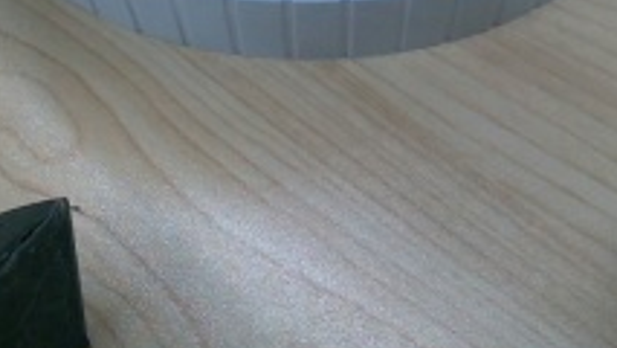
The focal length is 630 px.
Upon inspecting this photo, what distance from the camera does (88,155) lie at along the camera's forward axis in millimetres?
113

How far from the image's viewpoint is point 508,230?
0.337 feet

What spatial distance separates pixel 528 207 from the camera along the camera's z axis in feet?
0.344

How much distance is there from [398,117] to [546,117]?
27 mm

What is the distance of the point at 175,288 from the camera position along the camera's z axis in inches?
3.96

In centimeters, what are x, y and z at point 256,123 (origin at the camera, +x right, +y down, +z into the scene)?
(-0.9, -0.9, 11.4)

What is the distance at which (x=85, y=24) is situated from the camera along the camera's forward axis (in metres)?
0.127

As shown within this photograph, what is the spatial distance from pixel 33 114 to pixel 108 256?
0.109 feet

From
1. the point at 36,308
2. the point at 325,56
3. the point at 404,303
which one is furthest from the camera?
the point at 325,56

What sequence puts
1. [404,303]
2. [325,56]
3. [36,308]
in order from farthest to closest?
[325,56], [404,303], [36,308]

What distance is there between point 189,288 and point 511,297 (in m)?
0.051

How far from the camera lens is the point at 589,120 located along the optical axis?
0.112 metres

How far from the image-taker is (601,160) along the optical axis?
108mm

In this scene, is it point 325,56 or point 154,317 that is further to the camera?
point 325,56

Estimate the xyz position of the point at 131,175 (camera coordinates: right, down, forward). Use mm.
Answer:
(-31, 0, 110)

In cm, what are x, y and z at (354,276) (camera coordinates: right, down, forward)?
(0.7, 1.6, 10.0)

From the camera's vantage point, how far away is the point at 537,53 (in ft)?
0.392

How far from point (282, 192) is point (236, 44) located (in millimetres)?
31

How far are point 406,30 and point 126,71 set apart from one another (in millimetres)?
54

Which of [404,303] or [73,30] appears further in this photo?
[73,30]

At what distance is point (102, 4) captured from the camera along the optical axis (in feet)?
0.405

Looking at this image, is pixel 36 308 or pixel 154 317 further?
pixel 154 317

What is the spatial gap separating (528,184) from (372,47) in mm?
38
